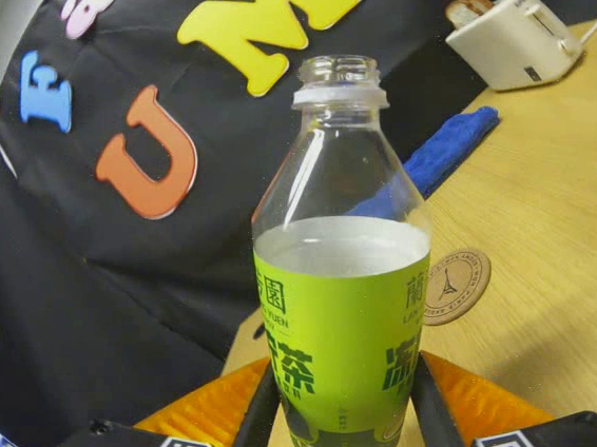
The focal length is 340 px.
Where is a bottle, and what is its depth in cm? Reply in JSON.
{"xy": [338, 218], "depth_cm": 9.1}
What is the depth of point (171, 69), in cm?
57.7
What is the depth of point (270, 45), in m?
0.54
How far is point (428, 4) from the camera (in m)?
0.51
